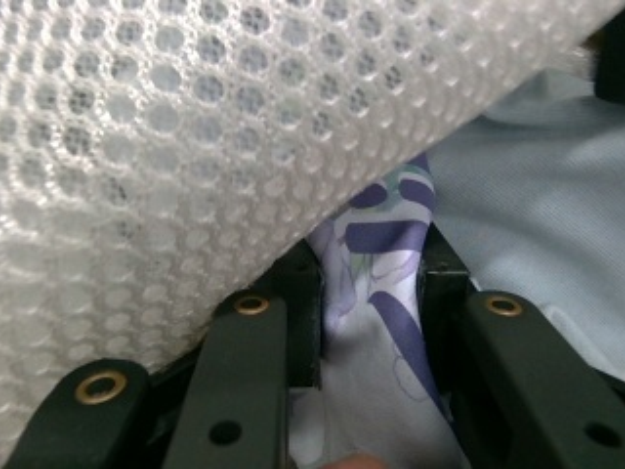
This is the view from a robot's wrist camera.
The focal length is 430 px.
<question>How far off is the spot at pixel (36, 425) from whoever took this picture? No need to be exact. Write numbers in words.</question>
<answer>Six centimetres.</answer>
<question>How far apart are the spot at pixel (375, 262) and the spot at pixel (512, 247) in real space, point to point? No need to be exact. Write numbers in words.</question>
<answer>Eight centimetres.</answer>
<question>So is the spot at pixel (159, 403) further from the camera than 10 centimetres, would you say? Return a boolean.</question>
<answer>False</answer>
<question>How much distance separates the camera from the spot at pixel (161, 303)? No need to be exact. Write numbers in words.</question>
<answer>Seven centimetres.</answer>
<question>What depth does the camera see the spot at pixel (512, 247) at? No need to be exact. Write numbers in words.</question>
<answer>Fourteen centimetres.</answer>
